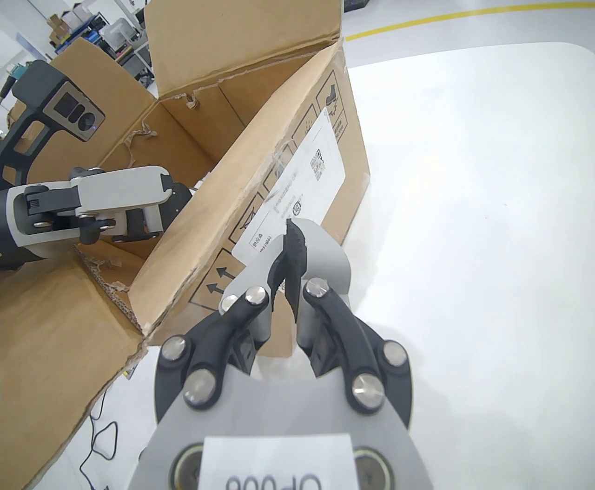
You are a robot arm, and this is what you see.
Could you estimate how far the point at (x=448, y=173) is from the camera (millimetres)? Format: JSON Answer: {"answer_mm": 239}
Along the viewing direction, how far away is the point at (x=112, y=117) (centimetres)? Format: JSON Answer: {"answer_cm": 28.1}
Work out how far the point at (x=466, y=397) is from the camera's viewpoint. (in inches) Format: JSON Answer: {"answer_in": 6.0}
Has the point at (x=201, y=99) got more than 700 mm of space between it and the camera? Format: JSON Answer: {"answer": false}
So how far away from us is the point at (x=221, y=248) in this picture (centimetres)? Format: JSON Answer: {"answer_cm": 12.2}
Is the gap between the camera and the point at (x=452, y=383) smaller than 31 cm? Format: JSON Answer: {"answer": true}
